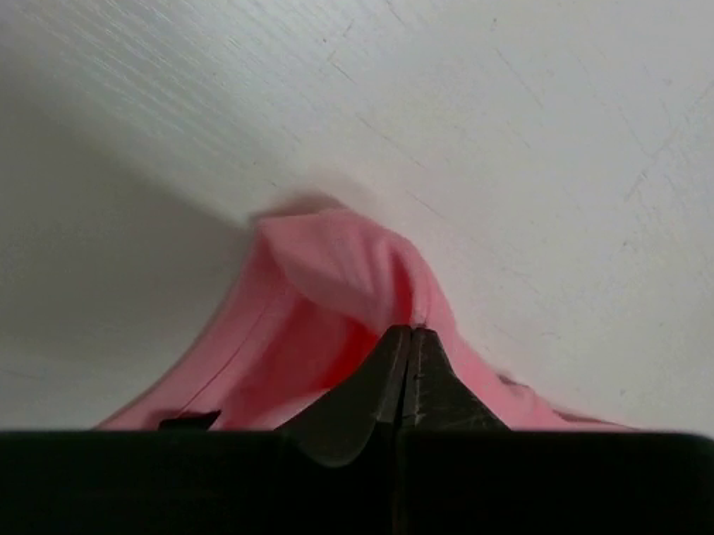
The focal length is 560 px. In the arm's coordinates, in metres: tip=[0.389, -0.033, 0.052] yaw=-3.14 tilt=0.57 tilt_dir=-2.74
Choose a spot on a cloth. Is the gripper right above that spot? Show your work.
Cloth: pixel (328, 278)
Where the gripper would land: (375, 292)
Offset right in the image ≈ -0.012 m
Offset up in the image ≈ 0.007 m
Image right, in the arm's axes = (cos(yaw), sin(yaw)) = (cos(-3.14), sin(-3.14)) = (-1.000, -0.002)
Image up, in the arm's axes = (-sin(yaw), cos(yaw)) = (0.002, -1.000)
Move = offset right × image right + offset up × image up = -0.012 × (-1.000, -0.002) + 0.007 × (0.002, -1.000) = (0.012, -0.007) m
New position = tip + move = (0.389, -0.033) + (0.012, -0.007) = (0.401, -0.040) m
Distance to move = √(0.012² + (-0.007)²) = 0.014 m
Lined up (within 0.02 m)? 0.014 < 0.02, so yes
